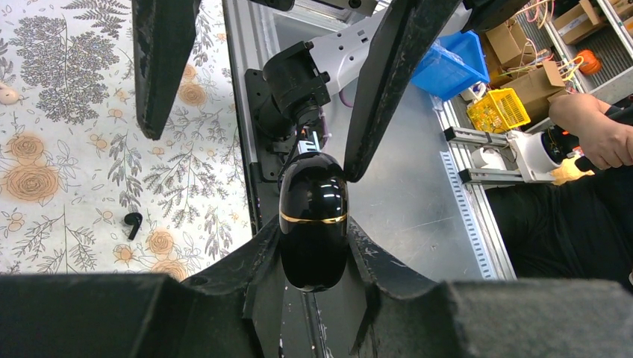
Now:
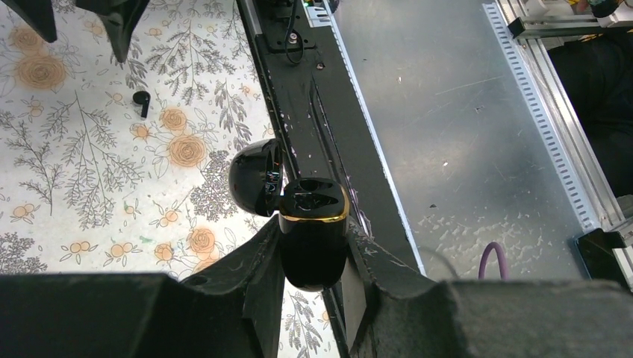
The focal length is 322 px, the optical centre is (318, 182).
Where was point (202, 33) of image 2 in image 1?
[202, 157]
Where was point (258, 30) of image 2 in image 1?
[254, 159]
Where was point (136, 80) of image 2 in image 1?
[130, 199]
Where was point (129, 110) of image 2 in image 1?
[117, 229]
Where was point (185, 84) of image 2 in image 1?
[178, 206]
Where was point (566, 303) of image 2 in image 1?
on the gripper
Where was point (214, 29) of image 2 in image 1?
[214, 153]
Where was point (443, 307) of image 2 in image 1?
on the gripper
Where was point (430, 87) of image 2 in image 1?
[396, 224]
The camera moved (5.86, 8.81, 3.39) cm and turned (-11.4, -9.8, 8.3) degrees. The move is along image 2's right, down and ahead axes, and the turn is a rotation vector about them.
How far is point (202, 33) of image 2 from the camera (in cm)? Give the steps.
Match in image 1: (202, 157)
Lens distortion: small
Corrected for the turn = (202, 157) rotated by (11.4, 9.8, -8.3) degrees = (252, 107)
Shift in y = 107 - 33 = 74 px
Pixels from centre = 107 - 182 = -75 px
Depth = (focal length * move down - pixels from centre * move ahead) / shift = (322 * 8.81 - (-75) * 3.39) / 74 = (2836.82 - (-254.25)) / 74 = 3091.07 / 74 = 41.8 cm
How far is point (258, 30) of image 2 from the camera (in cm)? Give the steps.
Match in image 1: (254, 159)
Lens distortion: small
Corrected for the turn = (254, 159) rotated by (11.4, 9.8, -8.3) degrees = (301, 100)
Shift in y = 100 - 30 = 70 px
Pixels from centre = 100 - 182 = -82 px
Depth = (focal length * move down - pixels from centre * move ahead) / shift = (322 * 8.81 - (-82) * 3.39) / 70 = (2836.82 - (-277.98)) / 70 = 3114.8 / 70 = 44.5 cm
